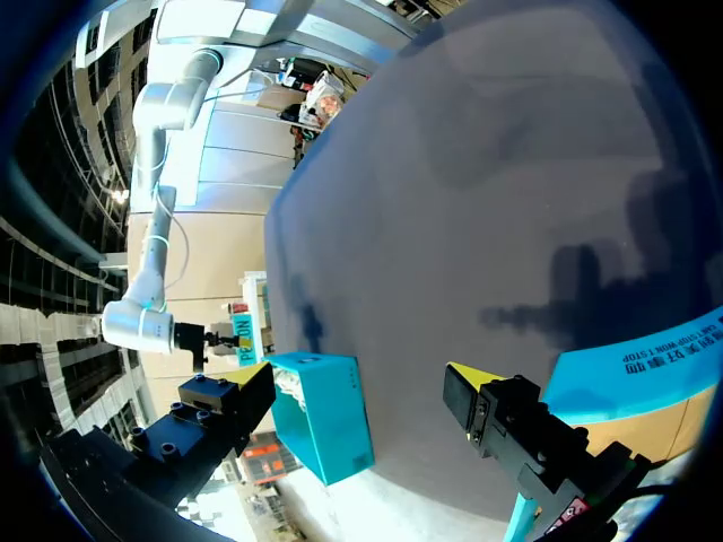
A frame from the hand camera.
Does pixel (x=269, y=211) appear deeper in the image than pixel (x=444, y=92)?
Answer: Yep.
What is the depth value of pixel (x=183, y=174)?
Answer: Approximately 144.1 cm.
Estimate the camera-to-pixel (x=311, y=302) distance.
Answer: Pixel (x=311, y=302) sits about 69.0 cm away.
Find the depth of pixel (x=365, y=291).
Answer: Roughly 48.3 cm.
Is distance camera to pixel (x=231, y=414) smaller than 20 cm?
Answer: Yep.
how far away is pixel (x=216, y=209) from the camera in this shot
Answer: The depth is 192.6 cm.
